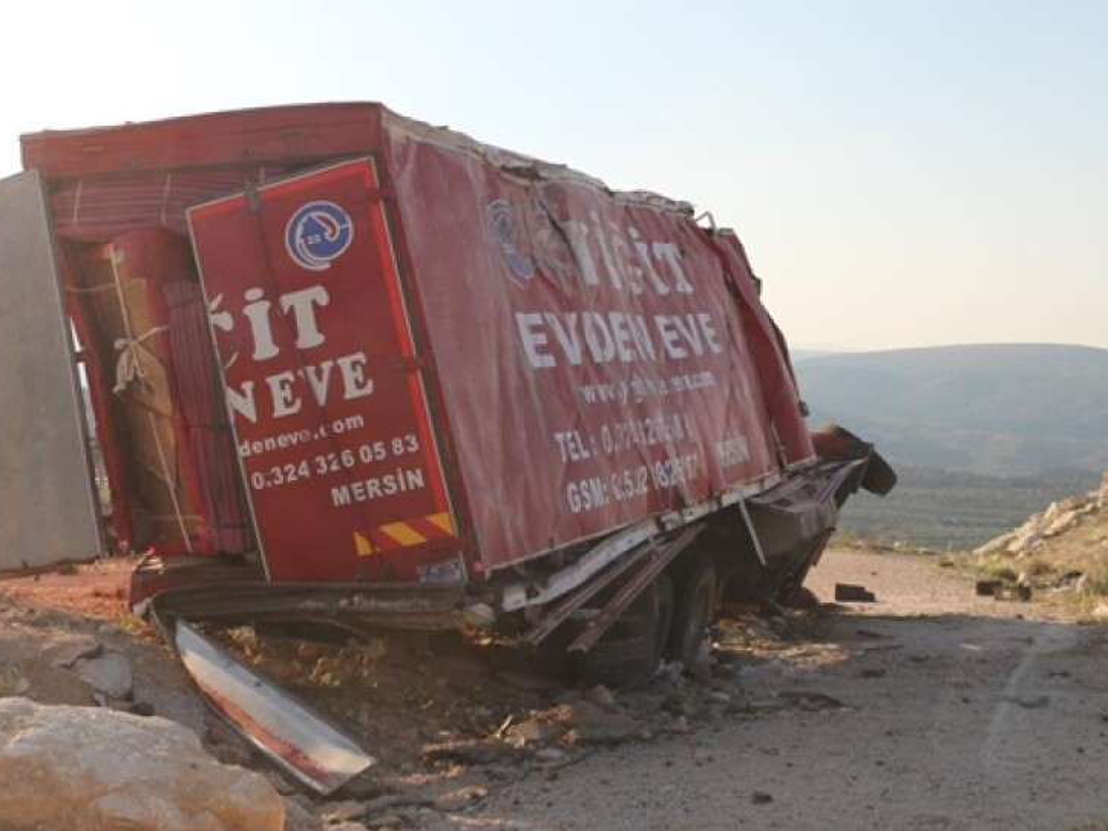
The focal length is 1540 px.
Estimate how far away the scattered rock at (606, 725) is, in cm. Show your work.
Edges: (571, 726), (642, 727)
Actual size: about 38.1 cm
Size in pixels = sqrt((642 - 571)^2 + (727 - 726)^2) = 71 px
Depth = focal length * actual size / size in pixels = 1540 * 38.1 / 71 = 826.4 cm
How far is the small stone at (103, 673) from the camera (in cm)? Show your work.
Edges: (73, 673), (132, 673)
Actual size: about 29.0 cm
Size in pixels = 132 - 73 = 59 px
Depth = focal length * actual size / size in pixels = 1540 * 29.0 / 59 = 756.9 cm
